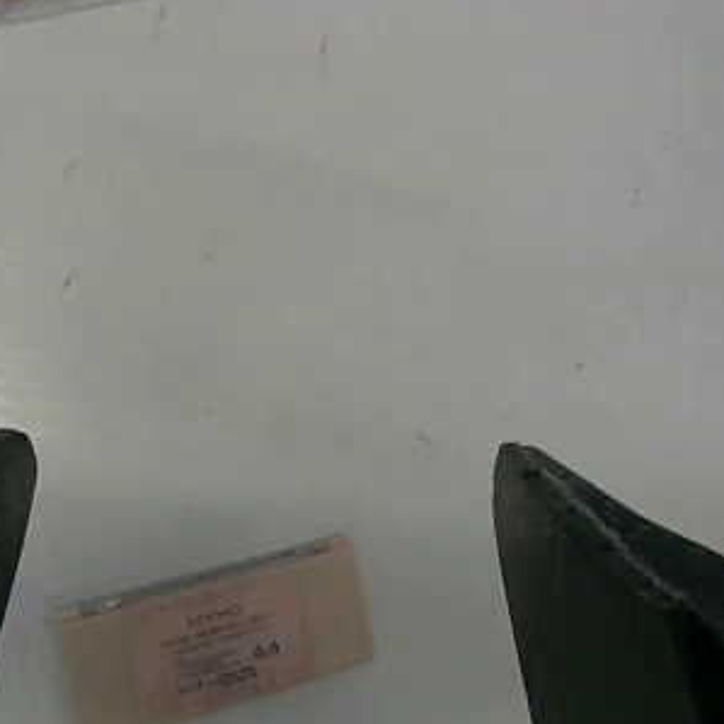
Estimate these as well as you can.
> Should a rope on the flat pink palette be pulled leftwards to centre it in the frame?
No
> For a person standing where the camera is and facing the same way, which hand, right or left, is farther from the flat pink palette?
Right
